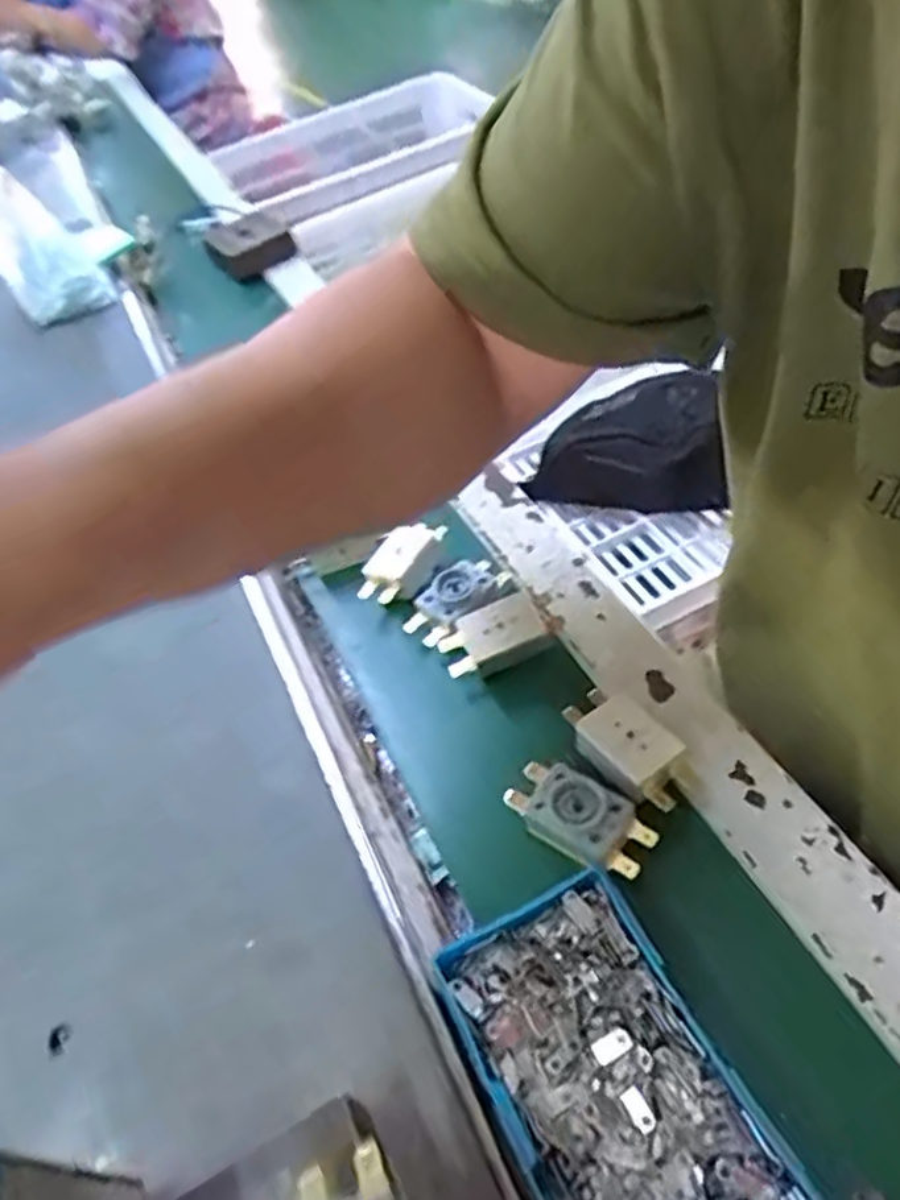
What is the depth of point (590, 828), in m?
0.30
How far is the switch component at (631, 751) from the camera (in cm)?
32.8
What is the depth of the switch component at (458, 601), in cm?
40.5
